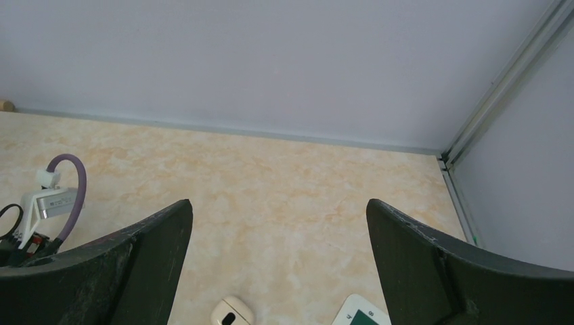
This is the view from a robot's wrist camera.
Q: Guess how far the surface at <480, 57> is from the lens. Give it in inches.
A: Around 19.6in.
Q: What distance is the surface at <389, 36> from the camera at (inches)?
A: The surface at <389, 36> sits about 18.9in away.
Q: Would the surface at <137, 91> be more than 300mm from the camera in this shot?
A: yes
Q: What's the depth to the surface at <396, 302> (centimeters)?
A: About 11.0cm.
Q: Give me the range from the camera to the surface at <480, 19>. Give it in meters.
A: 0.452m.
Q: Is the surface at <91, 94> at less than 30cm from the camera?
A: no
